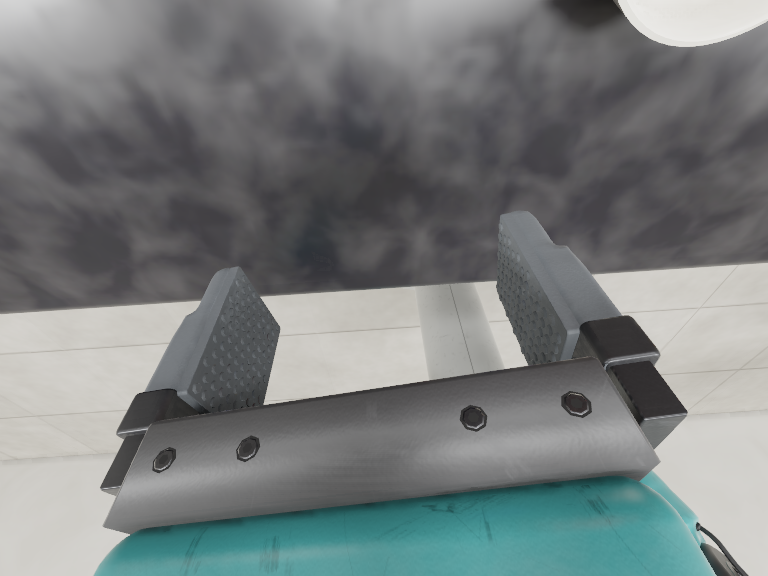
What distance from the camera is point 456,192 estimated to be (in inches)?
9.27

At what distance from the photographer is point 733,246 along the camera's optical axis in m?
0.282

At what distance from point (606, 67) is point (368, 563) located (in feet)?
0.819

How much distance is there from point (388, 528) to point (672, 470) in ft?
9.894

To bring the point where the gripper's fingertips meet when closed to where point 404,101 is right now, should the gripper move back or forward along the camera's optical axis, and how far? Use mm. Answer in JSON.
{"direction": "forward", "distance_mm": 63}

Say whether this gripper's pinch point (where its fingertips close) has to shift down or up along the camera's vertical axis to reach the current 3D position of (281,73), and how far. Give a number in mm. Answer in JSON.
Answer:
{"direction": "up", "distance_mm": 114}

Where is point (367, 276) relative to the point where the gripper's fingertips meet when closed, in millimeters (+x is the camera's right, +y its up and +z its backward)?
(-11, 6, -155)

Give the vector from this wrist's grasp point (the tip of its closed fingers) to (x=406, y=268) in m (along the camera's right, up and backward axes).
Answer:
(0.022, 0.013, -0.151)

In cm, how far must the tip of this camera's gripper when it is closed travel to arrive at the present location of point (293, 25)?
14.1

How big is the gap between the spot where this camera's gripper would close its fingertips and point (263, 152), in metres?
0.136

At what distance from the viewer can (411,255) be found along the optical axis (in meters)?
0.273

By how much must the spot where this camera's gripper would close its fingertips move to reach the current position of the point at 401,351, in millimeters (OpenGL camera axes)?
(93, -328, -1559)

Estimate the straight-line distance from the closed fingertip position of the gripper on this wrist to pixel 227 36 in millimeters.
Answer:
152

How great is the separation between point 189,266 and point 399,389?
26.3 centimetres

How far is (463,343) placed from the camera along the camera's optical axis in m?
0.706

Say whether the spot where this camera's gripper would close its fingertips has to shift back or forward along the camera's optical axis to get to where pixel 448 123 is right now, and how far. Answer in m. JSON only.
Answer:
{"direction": "forward", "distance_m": 0.072}

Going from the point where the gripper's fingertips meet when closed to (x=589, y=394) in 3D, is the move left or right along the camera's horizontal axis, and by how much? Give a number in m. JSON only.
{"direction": "right", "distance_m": 0.039}

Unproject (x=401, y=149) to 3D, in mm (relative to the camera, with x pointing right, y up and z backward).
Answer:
(11, 89, -213)

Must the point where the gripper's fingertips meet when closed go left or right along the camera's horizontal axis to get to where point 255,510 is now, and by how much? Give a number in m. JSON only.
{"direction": "left", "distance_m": 0.018}

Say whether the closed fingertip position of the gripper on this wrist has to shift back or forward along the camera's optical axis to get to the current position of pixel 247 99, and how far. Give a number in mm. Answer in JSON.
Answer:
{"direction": "forward", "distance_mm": 58}
